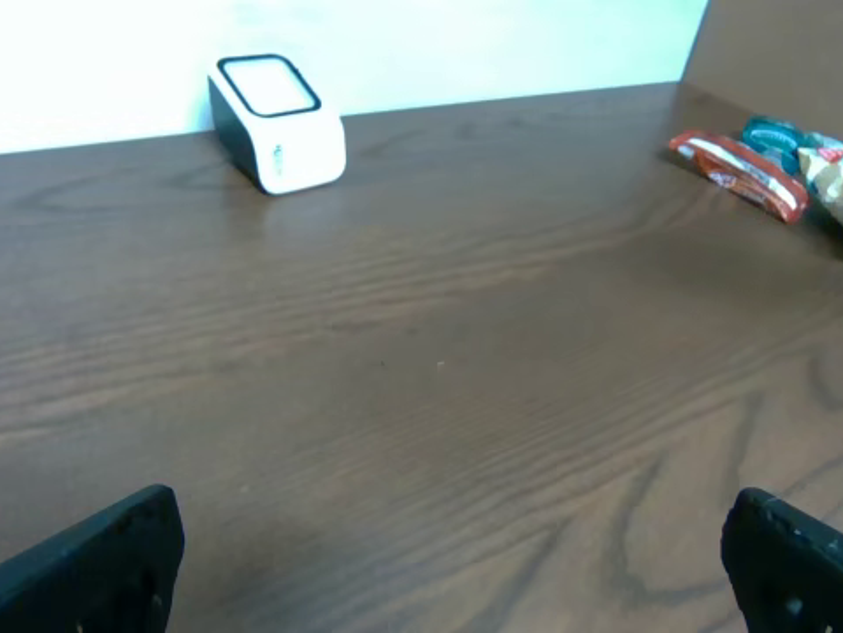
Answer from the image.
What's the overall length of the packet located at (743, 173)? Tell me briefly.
Best guess, 16.0 cm.
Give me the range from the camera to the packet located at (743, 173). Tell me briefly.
I'd say 61.5 cm.
